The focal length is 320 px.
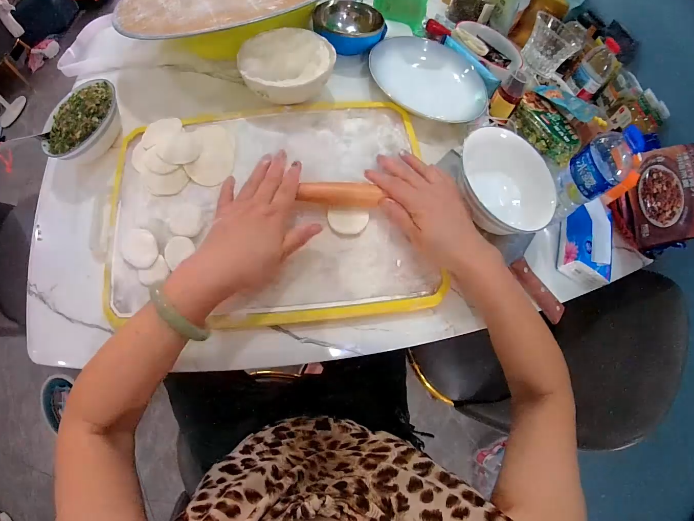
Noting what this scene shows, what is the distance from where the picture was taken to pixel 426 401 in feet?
3.606

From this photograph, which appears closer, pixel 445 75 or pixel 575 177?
pixel 575 177

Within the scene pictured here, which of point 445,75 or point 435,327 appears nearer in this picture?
point 435,327

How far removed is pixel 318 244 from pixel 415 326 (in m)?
0.153

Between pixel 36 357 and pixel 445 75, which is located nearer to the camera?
pixel 36 357

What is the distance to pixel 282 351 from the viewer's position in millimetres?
346

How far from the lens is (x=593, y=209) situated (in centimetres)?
35.4

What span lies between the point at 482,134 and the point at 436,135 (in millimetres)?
95

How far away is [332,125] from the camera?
0.404 metres

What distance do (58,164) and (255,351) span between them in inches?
18.17

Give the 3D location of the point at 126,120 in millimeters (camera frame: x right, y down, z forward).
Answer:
(-351, -228, 380)

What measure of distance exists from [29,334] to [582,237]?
2.839 feet

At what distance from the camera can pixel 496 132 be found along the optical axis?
353 mm

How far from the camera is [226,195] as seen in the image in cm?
32.8

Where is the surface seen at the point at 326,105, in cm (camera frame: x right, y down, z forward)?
(-2.4, -22.2, 41.3)

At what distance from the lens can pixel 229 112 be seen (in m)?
0.394

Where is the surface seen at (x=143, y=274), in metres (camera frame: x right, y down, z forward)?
(-0.240, 0.020, 0.319)

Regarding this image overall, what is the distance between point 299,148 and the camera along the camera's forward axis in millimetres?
387

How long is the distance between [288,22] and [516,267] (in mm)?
516

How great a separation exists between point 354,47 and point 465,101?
0.659ft

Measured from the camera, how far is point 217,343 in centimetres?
33.2
